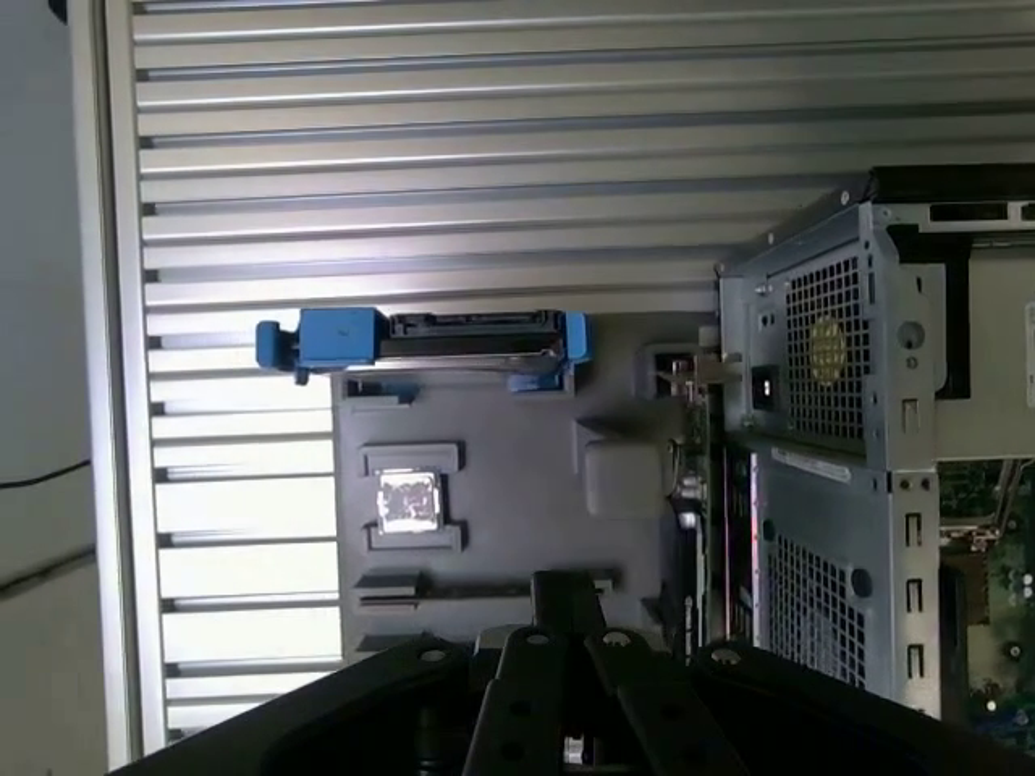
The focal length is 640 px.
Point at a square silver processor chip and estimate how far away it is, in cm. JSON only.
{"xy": [408, 493], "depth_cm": 36.1}
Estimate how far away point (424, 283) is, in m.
0.379
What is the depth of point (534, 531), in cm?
37.2
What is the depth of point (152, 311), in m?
0.379
